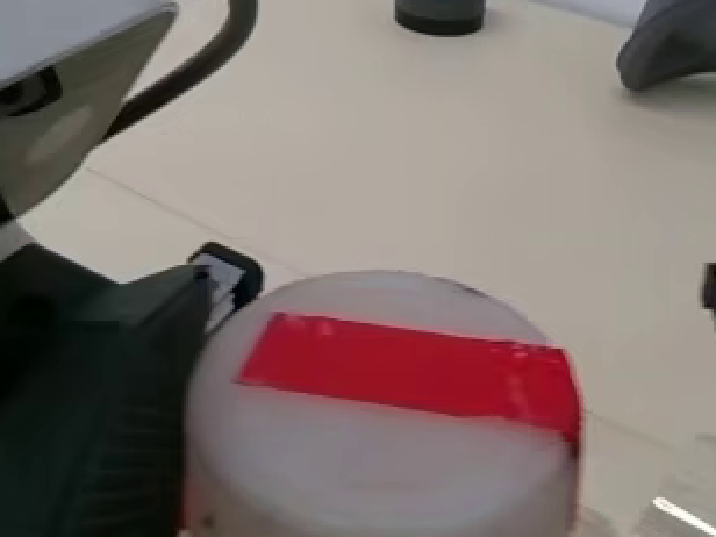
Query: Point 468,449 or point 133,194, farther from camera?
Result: Point 133,194.
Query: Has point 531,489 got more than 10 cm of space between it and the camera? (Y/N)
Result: N.
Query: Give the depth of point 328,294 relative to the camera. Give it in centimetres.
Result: 10.0 cm.
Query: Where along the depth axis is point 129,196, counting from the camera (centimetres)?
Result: 44.0 cm.
